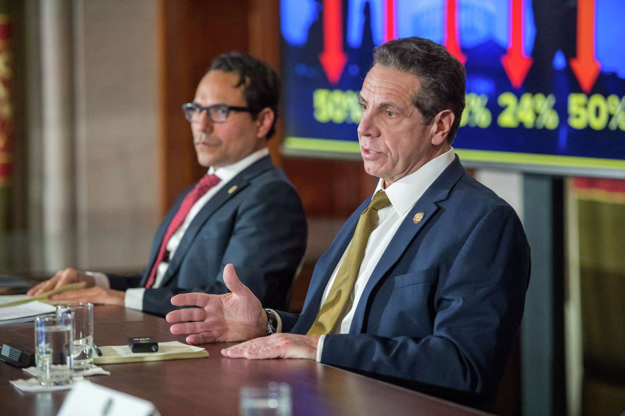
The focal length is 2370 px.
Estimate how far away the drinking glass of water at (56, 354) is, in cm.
309.6
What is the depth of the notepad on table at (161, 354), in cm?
322.7
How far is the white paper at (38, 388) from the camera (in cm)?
308.5
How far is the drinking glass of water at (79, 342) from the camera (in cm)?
316.7
